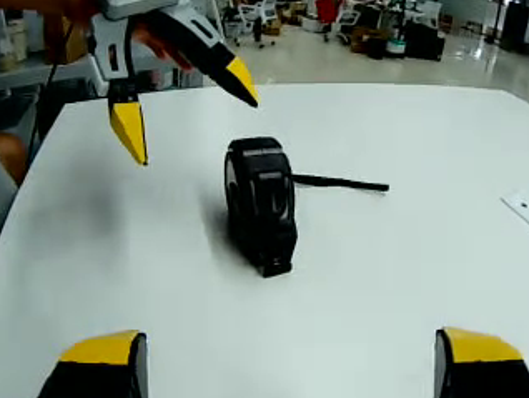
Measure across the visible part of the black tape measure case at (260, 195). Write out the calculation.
Physical size ~ 10.8 cm
Endpoints: (255, 139), (268, 275)
Size in pixels = sqrt((268 - 255)**2 + (275 - 139)**2) = 137 px
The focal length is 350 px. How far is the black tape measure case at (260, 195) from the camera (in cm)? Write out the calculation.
Depth = focal length * physical size / size in pixels = 350 * 10.8 / 137 = 27.6 cm
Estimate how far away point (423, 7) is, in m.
4.659
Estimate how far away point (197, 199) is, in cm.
35.0
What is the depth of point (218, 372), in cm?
19.3
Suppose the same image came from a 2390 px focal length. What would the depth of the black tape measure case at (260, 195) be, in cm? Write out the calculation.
Depth = focal length * physical size / size in pixels = 2390 * 10.8 / 137 = 188.4 cm
